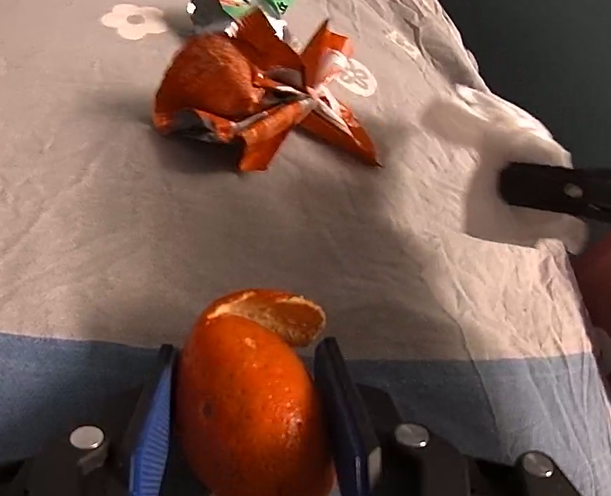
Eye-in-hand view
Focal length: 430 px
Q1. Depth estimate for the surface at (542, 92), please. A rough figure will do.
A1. ~796 millimetres

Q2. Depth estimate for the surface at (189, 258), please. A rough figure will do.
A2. ~165 millimetres

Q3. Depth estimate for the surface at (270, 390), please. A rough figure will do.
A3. ~94 millimetres

